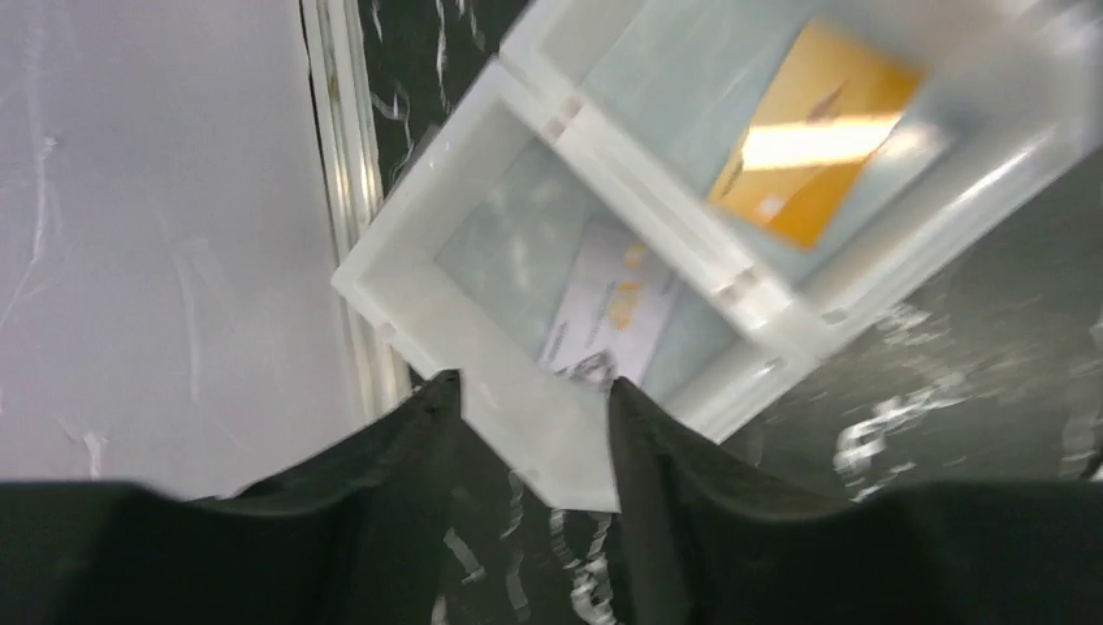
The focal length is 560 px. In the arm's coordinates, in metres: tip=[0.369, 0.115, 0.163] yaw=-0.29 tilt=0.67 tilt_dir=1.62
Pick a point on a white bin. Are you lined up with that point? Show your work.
White bin: pixel (649, 70)
Spot straight below the gripper: (612, 283)
Offset right in the picture: about 0.015 m
Offset up in the picture: about 0.100 m
Picture right, in the arm's axes = (cos(yaw), sin(yaw)) = (cos(-0.29), sin(-0.29)) = (0.958, -0.286)
Picture up, in the arm's axes = (-sin(yaw), cos(yaw)) = (0.286, 0.958)
Move = offset right * picture right + offset up * picture up = 0.015 * (0.958, -0.286) + 0.100 * (0.286, 0.958) = (0.043, 0.092) m
Goal = tip + move = (0.369, 0.115) + (0.043, 0.092) = (0.412, 0.207) m
Length of the move = sqrt(0.043^2 + 0.092^2) = 0.102 m
Lined up (within 0.02 m)? 0.102 >= 0.02, so no
